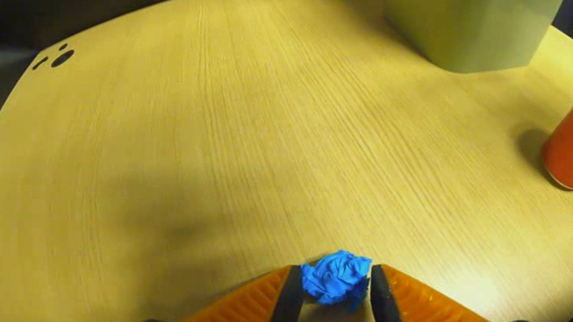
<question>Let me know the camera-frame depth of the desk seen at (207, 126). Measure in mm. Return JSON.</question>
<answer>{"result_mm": 242}</answer>
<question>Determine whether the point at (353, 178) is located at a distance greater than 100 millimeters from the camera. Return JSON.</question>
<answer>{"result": true}</answer>
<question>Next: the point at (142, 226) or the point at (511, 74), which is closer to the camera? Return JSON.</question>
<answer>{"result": "point at (142, 226)"}</answer>
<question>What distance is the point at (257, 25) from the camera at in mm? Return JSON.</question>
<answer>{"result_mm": 351}</answer>
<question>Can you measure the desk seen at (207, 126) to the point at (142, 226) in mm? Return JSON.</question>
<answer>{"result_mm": 110}</answer>
